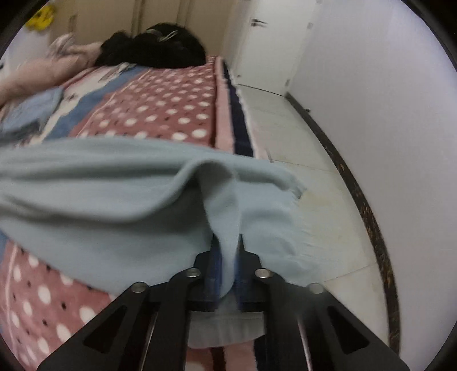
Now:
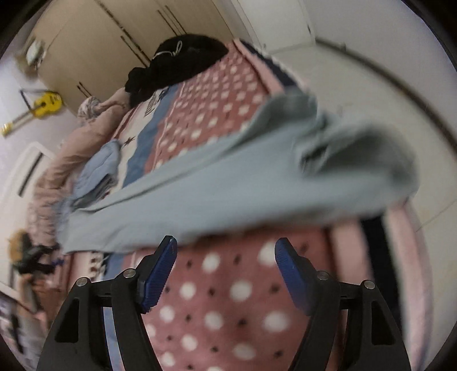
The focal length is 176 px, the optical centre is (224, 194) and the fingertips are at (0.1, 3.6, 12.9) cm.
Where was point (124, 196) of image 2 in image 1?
[36, 155]
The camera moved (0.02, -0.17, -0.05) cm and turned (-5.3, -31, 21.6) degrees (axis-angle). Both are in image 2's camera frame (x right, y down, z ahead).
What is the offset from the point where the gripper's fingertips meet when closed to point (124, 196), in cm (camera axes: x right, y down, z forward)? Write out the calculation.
Same point in image 1: (36, 155)
Lens distortion: too large to triangulate
Depth by eye: about 29.2 cm
Right of the camera: about -18.6 cm
Down from the camera: about 0.4 cm
From the fingertips = (right, down, depth) - fingertips = (-18.6, 0.4, 29.2) - (0.1, 3.6, 12.9) = (-18.7, -3.2, 16.3) cm
Would closing now pinch that exact spot? no
